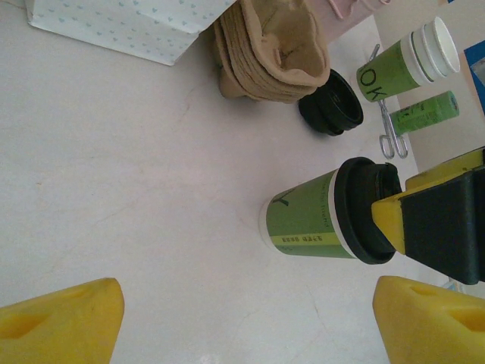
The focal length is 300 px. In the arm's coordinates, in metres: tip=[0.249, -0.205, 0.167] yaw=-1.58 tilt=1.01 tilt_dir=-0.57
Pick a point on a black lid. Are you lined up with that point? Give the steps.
Black lid: at (364, 182)
Going straight down, the gripper lands at: (103, 291)
Gap right in the image ≈ 0.139 m
Gap up in the image ≈ 0.076 m
Image right, in the arm's axes = (cos(yaw), sin(yaw)) = (cos(-1.58), sin(-1.58)) = (-0.009, -1.000)
Image up, in the arm's axes = (-sin(yaw), cos(yaw)) = (1.000, -0.009)
Move = gap right * image right + gap up * image up = 0.139 * (-0.009, -1.000) + 0.076 * (1.000, -0.009) = (0.075, -0.140) m
Target = tip + move = (0.249, -0.205) + (0.075, -0.140) = (0.324, -0.345) m
Distance to move = sqrt(0.075^2 + (-0.140)^2) = 0.159 m
Lined up (within 0.02 m)? 0.159 >= 0.02, so no
